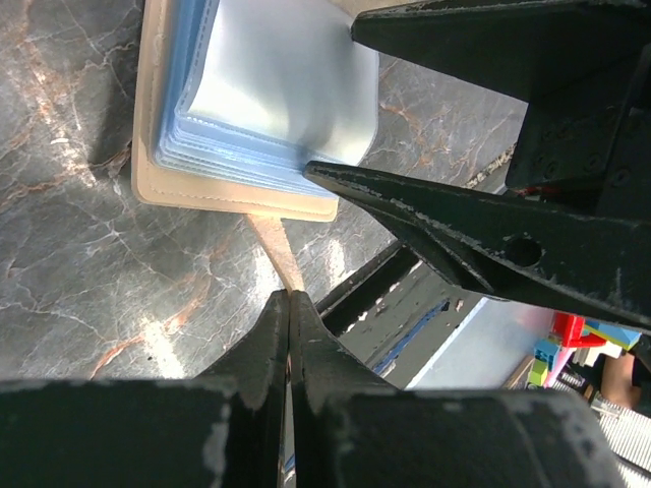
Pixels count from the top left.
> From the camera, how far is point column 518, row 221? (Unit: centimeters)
It's roughly 11.8 centimeters from the lens.
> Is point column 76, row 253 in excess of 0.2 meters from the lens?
No
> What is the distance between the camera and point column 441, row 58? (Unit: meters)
It's 0.164 meters away.
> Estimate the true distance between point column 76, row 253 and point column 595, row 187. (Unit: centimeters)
Looks like 16.0 centimeters.
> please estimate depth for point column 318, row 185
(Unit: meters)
Approximately 0.158 meters.
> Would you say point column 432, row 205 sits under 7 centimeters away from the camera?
No
